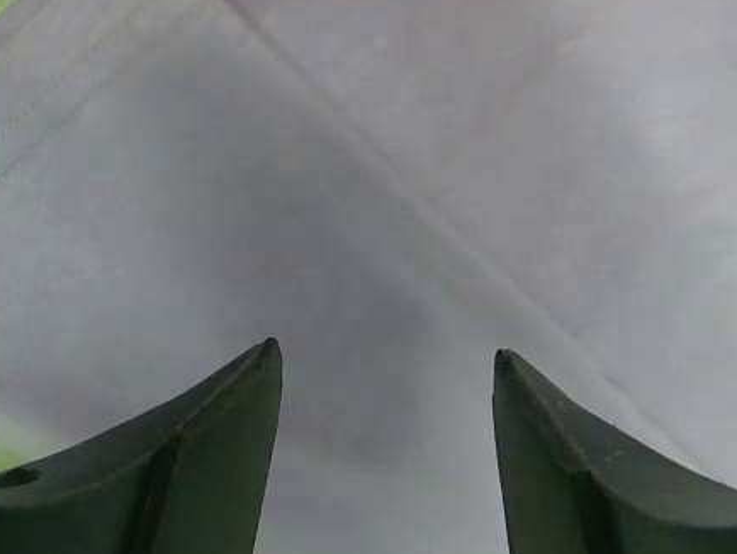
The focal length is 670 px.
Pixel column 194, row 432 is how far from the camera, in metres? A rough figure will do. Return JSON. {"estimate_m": 0.10}
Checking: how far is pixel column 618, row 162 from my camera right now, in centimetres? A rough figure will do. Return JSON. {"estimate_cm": 21}
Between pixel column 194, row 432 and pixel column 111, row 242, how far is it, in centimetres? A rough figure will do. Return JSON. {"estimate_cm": 9}
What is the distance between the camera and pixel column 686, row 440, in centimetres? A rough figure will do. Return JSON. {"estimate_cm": 27}
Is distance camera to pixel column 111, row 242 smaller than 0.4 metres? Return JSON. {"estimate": true}
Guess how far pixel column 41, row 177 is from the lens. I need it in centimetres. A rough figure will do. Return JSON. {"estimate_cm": 16}
